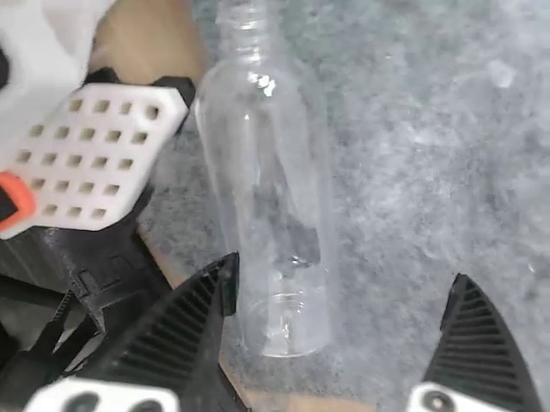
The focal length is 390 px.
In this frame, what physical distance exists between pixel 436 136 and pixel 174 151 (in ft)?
0.324

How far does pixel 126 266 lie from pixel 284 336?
0.245 ft

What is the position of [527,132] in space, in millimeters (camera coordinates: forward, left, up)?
(143, -90, 27)

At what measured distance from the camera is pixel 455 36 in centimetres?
13.4

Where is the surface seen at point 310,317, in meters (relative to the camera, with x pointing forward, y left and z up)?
(0.171, -0.012, -0.049)

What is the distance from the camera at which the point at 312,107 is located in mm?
142

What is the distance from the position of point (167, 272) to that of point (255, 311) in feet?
0.137

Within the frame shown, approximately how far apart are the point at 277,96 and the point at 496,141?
8.3 cm

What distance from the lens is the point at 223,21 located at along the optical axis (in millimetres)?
133

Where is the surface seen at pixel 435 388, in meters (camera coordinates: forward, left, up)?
(0.078, -0.030, -0.036)

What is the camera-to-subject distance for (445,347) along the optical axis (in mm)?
92

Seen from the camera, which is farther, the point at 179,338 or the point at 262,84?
the point at 262,84

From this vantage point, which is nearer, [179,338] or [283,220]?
[179,338]

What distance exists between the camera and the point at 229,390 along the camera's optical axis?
18.4 centimetres

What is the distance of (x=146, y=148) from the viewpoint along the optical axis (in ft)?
0.409

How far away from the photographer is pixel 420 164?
148 mm

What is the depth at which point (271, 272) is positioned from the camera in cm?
16.4

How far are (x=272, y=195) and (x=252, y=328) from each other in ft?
0.207

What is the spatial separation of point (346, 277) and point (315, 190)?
0.041 meters

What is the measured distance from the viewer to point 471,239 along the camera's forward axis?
15.7cm
